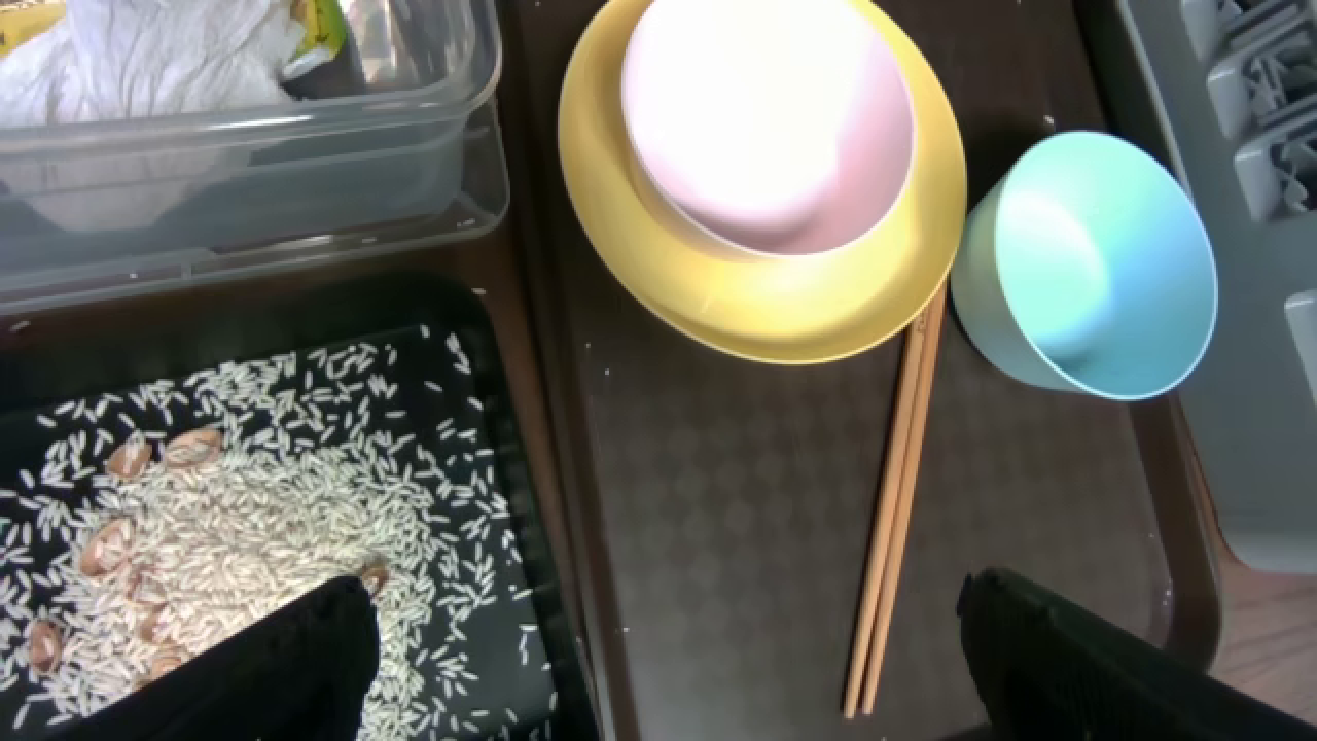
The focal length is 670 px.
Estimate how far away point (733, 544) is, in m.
0.274
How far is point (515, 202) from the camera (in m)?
0.272
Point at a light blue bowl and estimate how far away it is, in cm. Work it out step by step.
Location: (1085, 268)
Edges: (966, 234), (1217, 297)
Span in pixels = √((1217 − 966)² + (297 − 234)²) = 259 px
Actual span ≈ 11.7 cm
Depth = focal length × actual span ÷ span in pixels = 670 × 11.7 ÷ 259 = 30.3 cm
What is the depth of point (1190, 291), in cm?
30.0
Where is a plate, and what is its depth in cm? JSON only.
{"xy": [774, 309], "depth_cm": 29.3}
